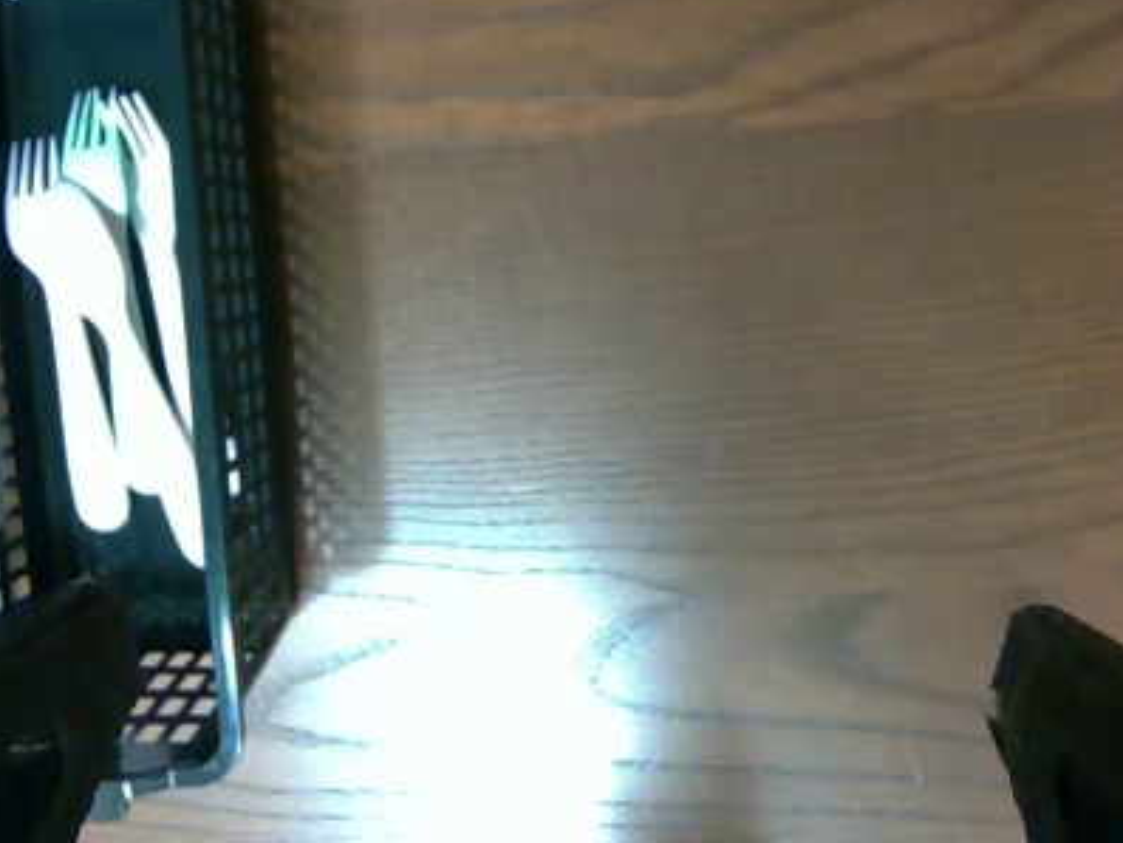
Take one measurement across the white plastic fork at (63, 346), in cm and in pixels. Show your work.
True size ≈ 15.7 cm
Endpoints: (21, 142), (101, 530)
Size in pixels = sqrt((101 - 21)^2 + (530 - 142)^2) = 396 px
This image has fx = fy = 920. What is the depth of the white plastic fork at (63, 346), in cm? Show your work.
Distance = focal length * true size / size in pixels = 920 * 15.7 / 396 = 36.5 cm
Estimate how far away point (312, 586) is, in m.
0.374
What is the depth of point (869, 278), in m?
0.341
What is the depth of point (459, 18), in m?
0.345
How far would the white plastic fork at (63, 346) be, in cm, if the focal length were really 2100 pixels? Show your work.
Distance = focal length * true size / size in pixels = 2100 * 15.7 / 396 = 83.3 cm
